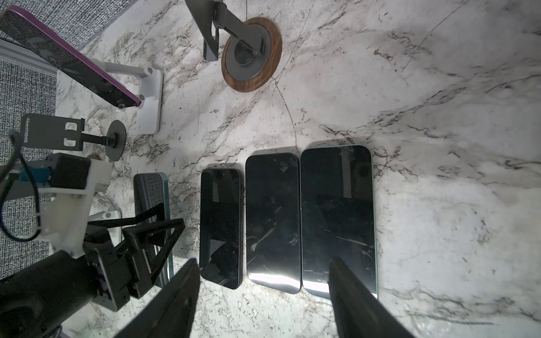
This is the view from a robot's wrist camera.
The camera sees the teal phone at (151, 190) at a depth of 0.27 metres.
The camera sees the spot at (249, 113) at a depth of 0.26 metres.
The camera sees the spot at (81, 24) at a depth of 0.51 metres.
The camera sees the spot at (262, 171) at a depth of 0.23 metres.
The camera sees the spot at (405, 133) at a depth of 0.18 metres.
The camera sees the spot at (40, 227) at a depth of 0.17 metres.
